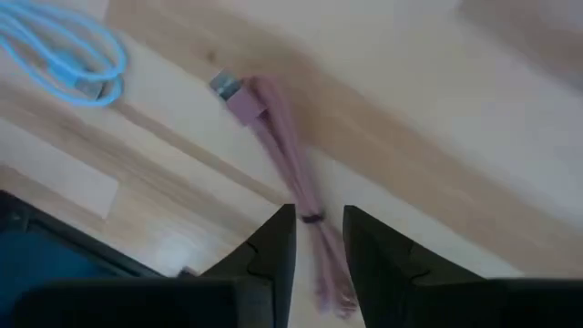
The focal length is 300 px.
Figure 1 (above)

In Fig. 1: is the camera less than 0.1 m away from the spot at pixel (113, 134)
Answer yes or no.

no

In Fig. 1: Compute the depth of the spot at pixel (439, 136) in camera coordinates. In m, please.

0.160 m

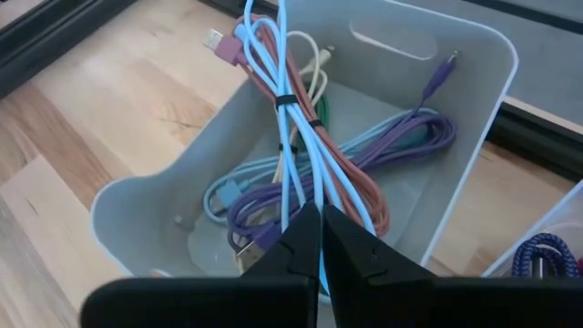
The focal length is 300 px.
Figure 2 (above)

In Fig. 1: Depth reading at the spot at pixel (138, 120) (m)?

0.187 m

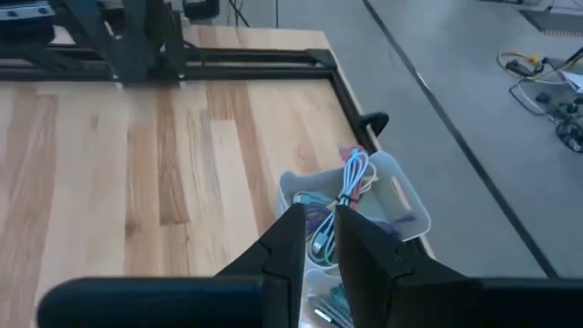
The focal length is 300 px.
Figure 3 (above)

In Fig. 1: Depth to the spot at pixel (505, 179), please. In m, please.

0.163 m

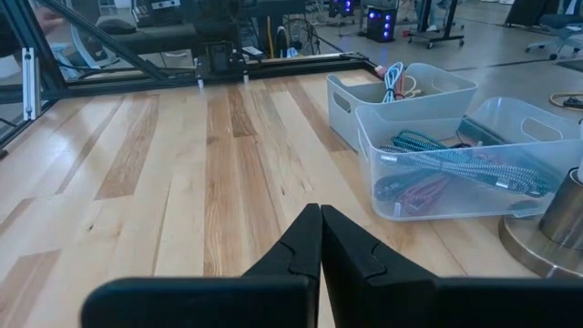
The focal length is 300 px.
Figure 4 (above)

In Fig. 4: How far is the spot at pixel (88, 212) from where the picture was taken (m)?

0.340 m

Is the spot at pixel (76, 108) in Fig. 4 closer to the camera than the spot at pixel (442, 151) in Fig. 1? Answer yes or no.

no

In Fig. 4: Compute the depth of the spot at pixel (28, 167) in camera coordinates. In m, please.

0.424 m

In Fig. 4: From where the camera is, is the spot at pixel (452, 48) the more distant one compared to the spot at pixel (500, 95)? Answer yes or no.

yes

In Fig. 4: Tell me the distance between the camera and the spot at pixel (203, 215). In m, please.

0.332 m

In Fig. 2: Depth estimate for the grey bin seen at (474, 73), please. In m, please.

0.163 m

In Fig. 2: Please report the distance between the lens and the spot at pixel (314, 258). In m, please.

0.066 m

